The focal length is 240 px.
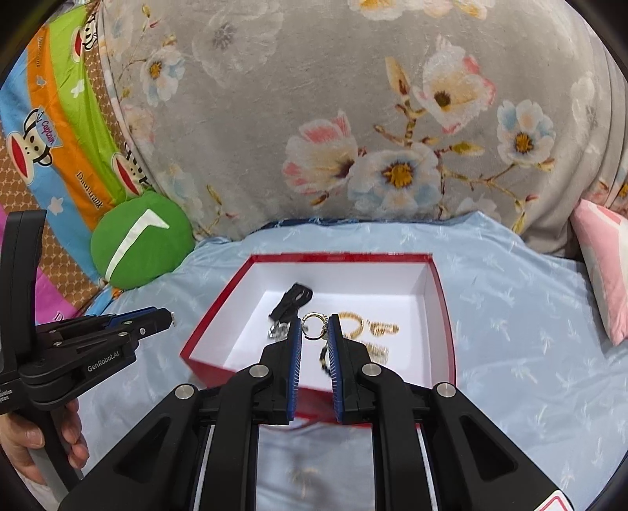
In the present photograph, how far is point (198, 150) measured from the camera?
1.691ft

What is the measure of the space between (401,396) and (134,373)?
0.49 m

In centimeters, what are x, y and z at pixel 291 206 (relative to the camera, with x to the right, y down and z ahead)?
(-6.0, -14.6, 60.1)

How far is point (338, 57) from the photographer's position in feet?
1.05

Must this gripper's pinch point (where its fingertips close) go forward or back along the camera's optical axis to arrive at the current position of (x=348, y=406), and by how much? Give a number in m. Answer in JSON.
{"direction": "back", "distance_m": 0.067}

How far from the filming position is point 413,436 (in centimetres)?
4.5

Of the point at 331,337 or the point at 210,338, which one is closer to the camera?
the point at 331,337

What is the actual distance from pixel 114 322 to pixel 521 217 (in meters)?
0.72

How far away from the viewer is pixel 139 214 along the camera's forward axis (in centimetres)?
60.3

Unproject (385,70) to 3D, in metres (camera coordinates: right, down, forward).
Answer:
(0.127, -0.351, 0.325)

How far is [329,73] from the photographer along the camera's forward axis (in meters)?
0.35

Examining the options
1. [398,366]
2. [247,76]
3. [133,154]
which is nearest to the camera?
[398,366]

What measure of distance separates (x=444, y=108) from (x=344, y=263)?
14.24 inches

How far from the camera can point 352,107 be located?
1.287 ft

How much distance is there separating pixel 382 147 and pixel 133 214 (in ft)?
2.39

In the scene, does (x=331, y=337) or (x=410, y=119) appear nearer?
(x=331, y=337)

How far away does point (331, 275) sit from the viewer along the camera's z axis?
43.1 cm

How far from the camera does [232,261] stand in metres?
0.60

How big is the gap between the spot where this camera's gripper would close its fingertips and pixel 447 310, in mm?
206

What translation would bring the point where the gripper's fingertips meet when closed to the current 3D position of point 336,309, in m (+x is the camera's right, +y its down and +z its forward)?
(0.036, 0.043, 0.294)

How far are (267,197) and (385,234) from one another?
0.998 ft

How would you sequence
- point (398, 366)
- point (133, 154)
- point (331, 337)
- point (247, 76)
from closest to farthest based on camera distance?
point (331, 337) → point (398, 366) → point (247, 76) → point (133, 154)

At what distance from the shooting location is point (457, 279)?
0.41 metres

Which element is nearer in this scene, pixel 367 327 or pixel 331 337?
pixel 331 337

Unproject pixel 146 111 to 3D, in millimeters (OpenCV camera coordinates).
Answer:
(-459, -414, 441)

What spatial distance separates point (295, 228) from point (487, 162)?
1.567ft

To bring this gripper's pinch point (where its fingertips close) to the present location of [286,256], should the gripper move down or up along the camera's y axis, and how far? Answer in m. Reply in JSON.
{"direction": "up", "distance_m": 0.051}
